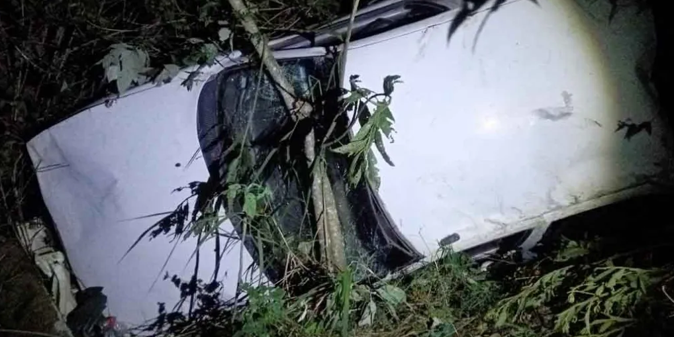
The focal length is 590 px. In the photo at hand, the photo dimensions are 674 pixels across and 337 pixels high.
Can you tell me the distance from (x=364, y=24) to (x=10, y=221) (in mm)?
2211

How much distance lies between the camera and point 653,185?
95.5 inches

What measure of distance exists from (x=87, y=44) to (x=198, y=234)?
185 cm

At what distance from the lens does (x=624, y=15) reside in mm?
2405

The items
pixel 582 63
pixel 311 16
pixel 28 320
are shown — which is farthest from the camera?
pixel 311 16

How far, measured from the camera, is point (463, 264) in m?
2.69

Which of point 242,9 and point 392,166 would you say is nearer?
point 392,166

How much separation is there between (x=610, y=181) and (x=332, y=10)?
2.25 meters

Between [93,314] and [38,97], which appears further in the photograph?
[38,97]

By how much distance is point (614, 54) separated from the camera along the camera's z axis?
238 cm

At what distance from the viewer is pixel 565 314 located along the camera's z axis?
8.06 ft

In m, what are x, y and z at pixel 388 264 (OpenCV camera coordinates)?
(0.23, 0.43, 2.63)

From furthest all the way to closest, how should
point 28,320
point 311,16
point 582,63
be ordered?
point 311,16
point 28,320
point 582,63

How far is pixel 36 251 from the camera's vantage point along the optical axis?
2975 millimetres

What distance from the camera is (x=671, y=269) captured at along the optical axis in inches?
94.7

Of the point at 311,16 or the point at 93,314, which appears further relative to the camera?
the point at 311,16

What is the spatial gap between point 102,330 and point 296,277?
0.93 metres

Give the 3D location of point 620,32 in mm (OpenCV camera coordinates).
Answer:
(1172, -563, 2397)

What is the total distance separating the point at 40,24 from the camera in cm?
393

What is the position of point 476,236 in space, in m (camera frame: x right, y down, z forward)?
(0.59, 0.29, 2.50)

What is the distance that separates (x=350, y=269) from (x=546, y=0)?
4.69 feet

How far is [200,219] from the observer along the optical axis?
2.60 meters

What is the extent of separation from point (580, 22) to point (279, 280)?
5.66ft
